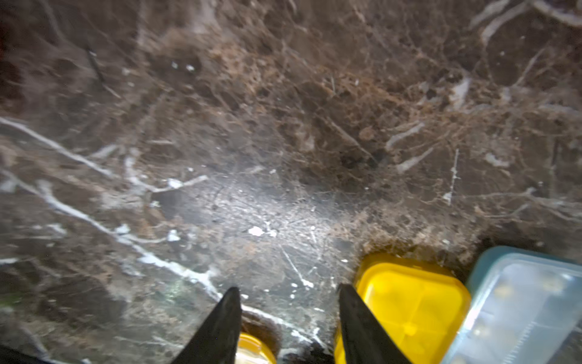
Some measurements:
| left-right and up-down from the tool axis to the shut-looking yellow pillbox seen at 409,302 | 7.7 centimeters right / 3.7 centimeters down. |
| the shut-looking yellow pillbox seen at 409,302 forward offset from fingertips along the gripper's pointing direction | 2.3 centimeters. |
